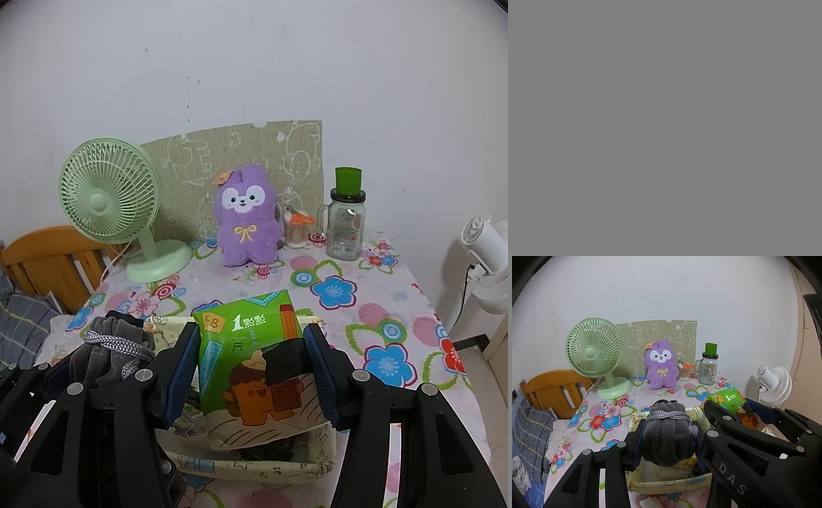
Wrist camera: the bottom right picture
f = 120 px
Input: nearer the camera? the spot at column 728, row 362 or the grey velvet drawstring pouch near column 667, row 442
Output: The grey velvet drawstring pouch near column 667, row 442
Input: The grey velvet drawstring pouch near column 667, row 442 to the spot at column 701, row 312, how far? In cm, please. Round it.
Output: Approx. 60 cm
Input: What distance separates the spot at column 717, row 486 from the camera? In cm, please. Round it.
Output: Approx. 4 cm
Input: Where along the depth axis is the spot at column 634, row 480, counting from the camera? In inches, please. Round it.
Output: Approx. 5 in
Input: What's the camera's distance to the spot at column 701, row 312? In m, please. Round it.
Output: Approx. 0.47 m
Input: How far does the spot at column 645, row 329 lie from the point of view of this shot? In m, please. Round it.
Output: Approx. 0.49 m
